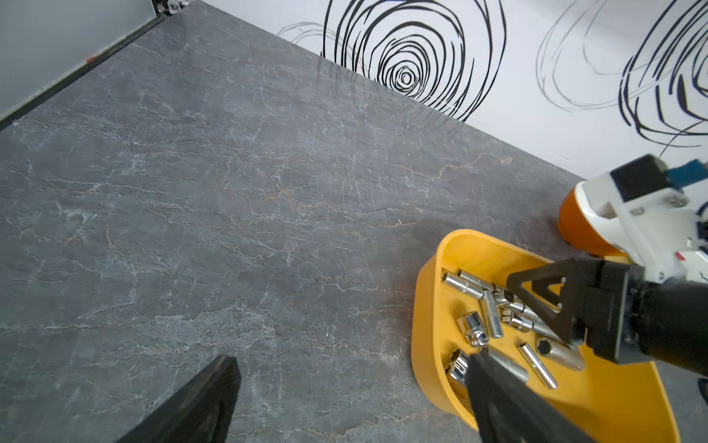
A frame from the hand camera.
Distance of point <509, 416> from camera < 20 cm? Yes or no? Yes.
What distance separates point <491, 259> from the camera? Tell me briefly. Roughly 28.3 cm from the viewpoint.
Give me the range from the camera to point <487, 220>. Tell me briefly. 37.2 cm.
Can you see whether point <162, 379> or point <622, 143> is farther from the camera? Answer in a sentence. Point <622, 143> lies farther out.
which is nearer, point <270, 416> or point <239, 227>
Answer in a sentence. That's point <270, 416>.
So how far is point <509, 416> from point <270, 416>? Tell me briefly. Just about 19.1 cm.
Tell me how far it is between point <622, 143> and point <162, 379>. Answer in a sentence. I get 77.1 cm.
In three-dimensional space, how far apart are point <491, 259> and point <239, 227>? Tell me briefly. Around 28.1 cm, point to point.
